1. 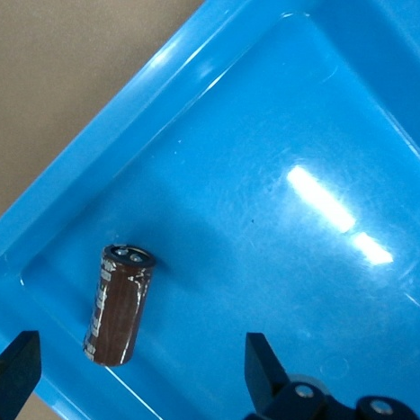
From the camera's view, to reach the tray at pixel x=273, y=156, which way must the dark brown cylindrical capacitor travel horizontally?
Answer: right
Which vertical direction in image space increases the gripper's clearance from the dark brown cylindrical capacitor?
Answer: down
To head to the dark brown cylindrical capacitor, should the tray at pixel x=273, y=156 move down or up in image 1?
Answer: down
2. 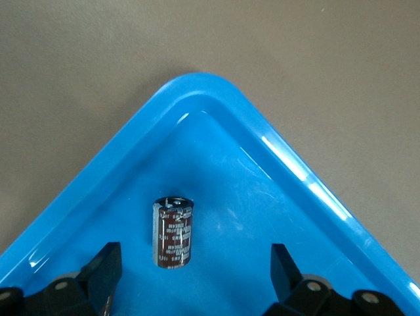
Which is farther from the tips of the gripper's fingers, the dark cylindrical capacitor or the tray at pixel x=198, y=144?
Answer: tray
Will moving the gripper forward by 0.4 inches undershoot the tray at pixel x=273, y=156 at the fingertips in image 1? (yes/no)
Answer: Yes
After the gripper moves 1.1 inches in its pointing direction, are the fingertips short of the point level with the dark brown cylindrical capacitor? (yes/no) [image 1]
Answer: No
